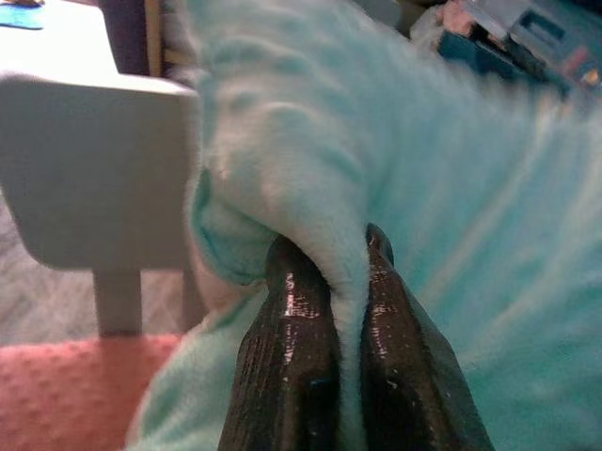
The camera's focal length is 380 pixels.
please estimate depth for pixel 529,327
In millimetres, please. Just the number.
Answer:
101
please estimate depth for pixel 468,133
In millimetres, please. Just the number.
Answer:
149
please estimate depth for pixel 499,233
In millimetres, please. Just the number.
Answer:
124
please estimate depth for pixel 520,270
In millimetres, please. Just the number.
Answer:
114
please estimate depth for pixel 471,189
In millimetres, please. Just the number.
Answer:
135
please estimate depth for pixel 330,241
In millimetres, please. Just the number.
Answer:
71
